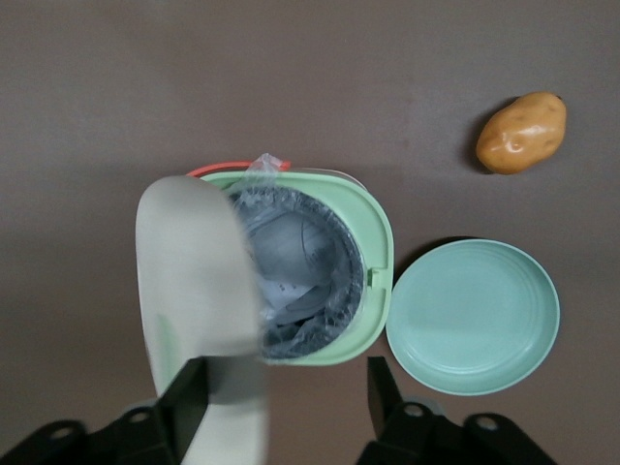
1. For this image, is the spot at x=574, y=306 less than 100 cm away from the camera?
Yes.
2. How much distance separates the camera from the lid at pixel x=198, y=282? I need it in centimetres.
The camera is 15.0 cm from the lid at pixel x=198, y=282.
3. camera to the spot at x=546, y=41 distance pls
I need it in centimetres.
Estimated at 39.2 cm.
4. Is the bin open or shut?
Open
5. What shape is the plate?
The plate is round.
6. Tell me the distance between the spot at x=105, y=113 and the spot at x=574, y=306. I need it in centimetres.
Looks like 61.8 cm.
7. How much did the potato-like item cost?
Can't tell from the photo.
